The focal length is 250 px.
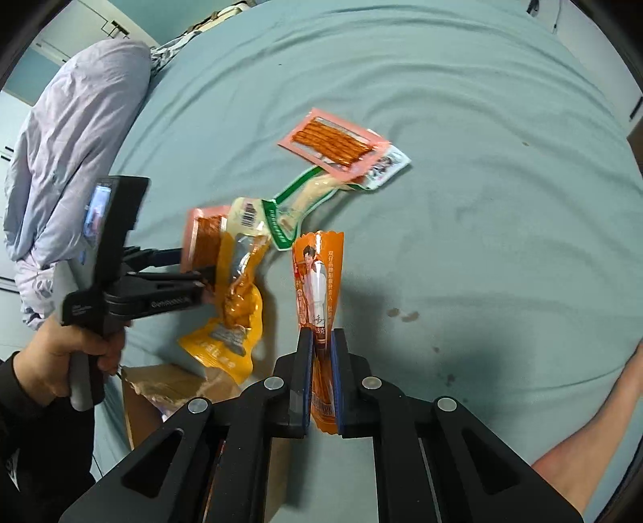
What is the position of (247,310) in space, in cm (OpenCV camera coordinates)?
(-5.2, 2.8, 17.1)

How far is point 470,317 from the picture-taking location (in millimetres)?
134

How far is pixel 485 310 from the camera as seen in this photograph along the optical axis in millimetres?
131

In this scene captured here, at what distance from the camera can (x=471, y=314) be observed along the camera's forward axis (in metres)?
0.134

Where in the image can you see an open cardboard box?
(169,386)

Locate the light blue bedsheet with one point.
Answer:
(462, 161)

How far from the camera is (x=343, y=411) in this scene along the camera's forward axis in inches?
2.83

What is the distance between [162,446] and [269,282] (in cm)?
14.6

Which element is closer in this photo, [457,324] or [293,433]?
[293,433]

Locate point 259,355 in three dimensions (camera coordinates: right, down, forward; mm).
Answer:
(-46, 65, 177)

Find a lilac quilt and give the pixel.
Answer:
(76, 141)

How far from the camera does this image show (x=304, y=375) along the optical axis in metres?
0.086

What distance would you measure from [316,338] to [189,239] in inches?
5.35

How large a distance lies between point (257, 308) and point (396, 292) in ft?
0.315

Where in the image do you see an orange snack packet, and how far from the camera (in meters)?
(318, 282), 0.119 meters

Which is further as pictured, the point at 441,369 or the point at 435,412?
the point at 441,369

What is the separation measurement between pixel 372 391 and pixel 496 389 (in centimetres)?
11.3

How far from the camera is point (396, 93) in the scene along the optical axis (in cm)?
17.3

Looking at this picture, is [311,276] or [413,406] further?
[311,276]

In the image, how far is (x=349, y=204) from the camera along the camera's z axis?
17.4cm

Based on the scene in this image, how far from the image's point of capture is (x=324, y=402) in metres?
0.111
